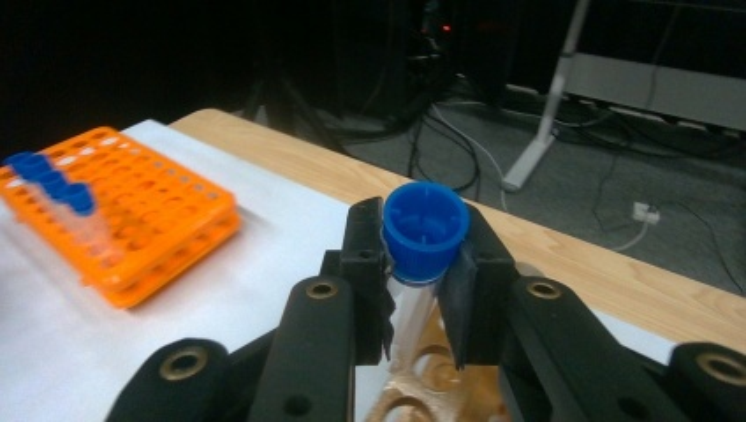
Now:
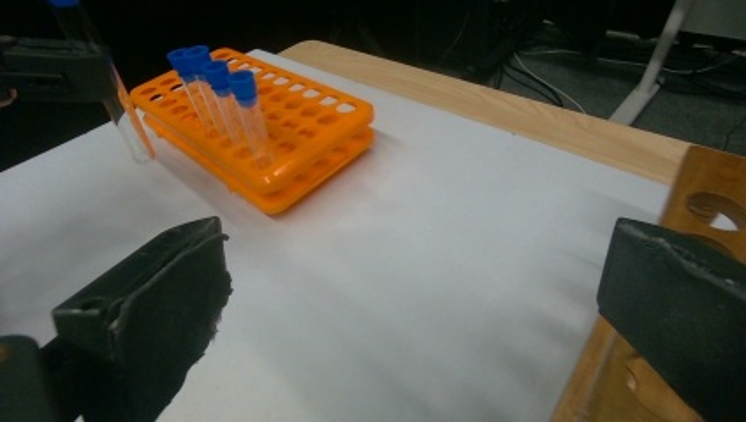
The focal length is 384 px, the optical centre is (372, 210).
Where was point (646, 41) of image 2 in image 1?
[542, 96]
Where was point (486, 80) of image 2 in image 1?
[406, 129]
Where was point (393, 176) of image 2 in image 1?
[255, 261]
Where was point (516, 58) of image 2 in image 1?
[434, 109]
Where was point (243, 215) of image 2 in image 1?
[98, 308]
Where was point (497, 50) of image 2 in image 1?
[414, 101]
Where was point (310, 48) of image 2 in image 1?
[206, 117]
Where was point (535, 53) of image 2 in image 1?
[451, 104]
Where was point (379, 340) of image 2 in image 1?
out of view
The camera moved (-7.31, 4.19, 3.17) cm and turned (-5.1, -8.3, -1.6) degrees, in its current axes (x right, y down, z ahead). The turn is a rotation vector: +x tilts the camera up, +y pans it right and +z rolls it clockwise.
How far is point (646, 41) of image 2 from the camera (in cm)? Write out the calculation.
In image 1: (542, 96)
Lens distortion: small
Corrected for the turn = (542, 96) rotated by (5.1, 8.3, 1.6) degrees = (625, 53)
Disparity in x = 625 - 646 = -21 px
Pixels from centre = 625 - 372 = 253 px
Depth = (focal length * move right - pixels from centre * move ahead) / disparity = (384 * (-7.31) - 253 * 3.17) / (-21) = (-2807.04 - 802.01) / (-21) = -3609.05 / (-21) = 171.9 cm
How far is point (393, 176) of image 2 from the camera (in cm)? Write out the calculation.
In image 1: (255, 261)
Lens distortion: small
Corrected for the turn = (255, 261) rotated by (5.1, 8.3, 1.6) degrees = (313, 223)
Disparity in x = 313 - 393 = -80 px
Pixels from centre = 313 - 372 = -59 px
Depth = (focal length * move right - pixels from centre * move ahead) / disparity = (384 * (-7.31) - (-59) * 3.17) / (-80) = (-2807.04 - (-187.03)) / (-80) = -2620.01 / (-80) = 32.8 cm
